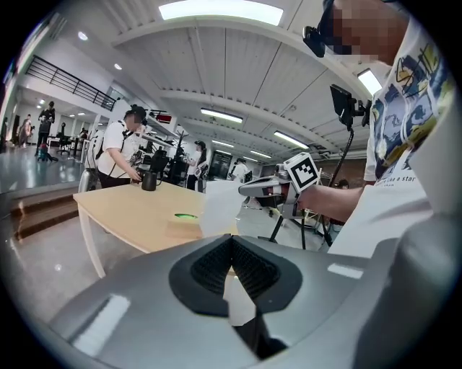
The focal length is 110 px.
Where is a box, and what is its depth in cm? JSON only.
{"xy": [184, 228], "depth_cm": 42.5}
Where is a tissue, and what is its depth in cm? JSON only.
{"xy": [220, 210], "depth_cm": 28.0}
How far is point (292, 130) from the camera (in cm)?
262.8
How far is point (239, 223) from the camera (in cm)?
246.1
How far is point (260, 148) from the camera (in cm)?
491.1
